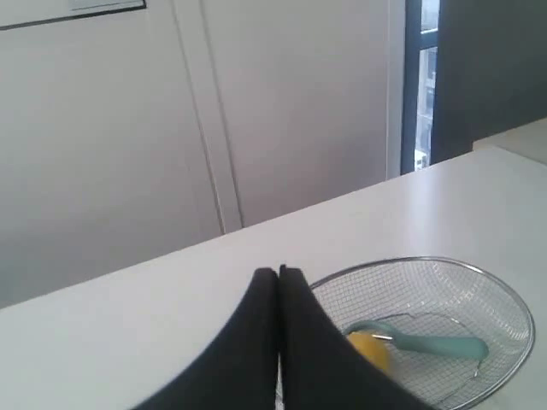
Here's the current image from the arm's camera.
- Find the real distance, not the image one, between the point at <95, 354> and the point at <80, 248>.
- around 20.5 in
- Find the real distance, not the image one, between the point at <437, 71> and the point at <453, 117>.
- around 5.3 in
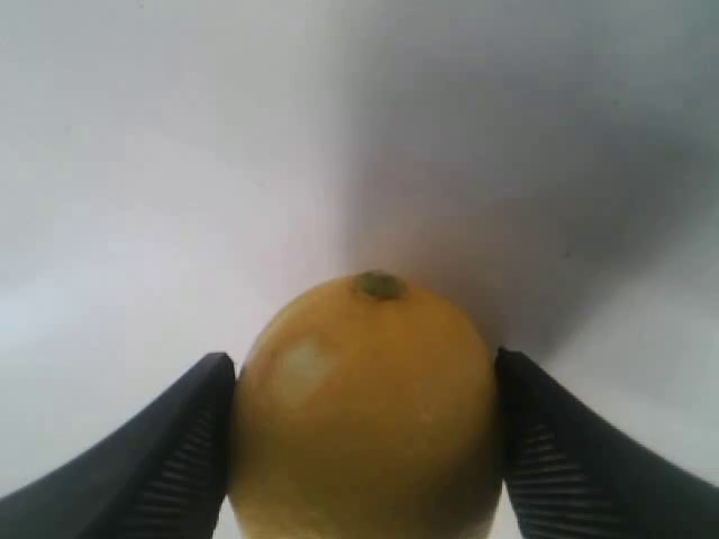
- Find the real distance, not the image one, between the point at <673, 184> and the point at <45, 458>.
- around 9.5 in
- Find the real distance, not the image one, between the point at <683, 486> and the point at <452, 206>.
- around 2.7 in
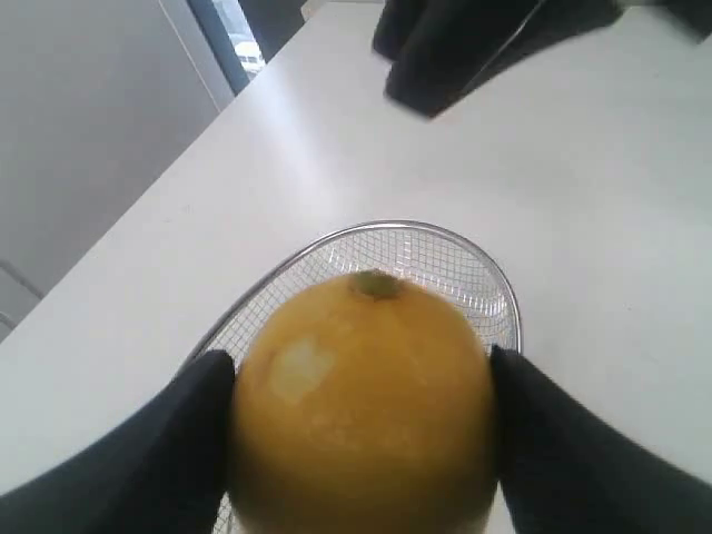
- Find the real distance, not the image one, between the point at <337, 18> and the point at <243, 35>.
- around 11.4 in
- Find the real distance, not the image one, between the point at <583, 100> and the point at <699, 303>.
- around 10.0 in
